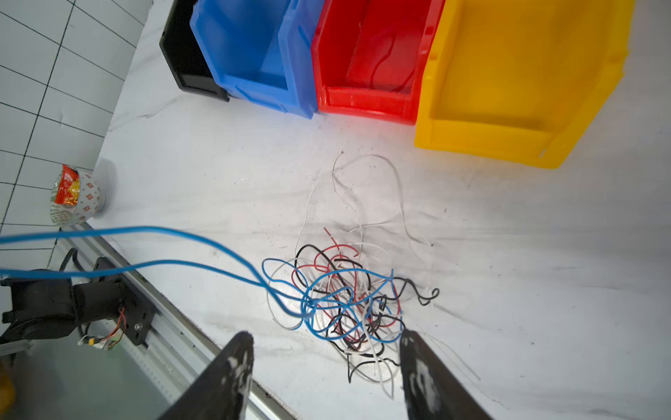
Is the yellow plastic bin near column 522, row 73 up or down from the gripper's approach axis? up
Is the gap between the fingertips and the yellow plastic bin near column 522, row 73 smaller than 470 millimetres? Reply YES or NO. YES
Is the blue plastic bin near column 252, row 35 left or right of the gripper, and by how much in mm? 111 millimetres to the left
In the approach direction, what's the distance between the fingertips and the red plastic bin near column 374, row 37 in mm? ~308 millimetres
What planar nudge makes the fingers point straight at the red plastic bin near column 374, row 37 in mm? 60 millimetres to the right; 140 millimetres up
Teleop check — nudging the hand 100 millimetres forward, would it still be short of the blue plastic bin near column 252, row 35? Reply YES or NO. YES
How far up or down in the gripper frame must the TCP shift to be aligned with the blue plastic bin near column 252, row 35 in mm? 148 millimetres up
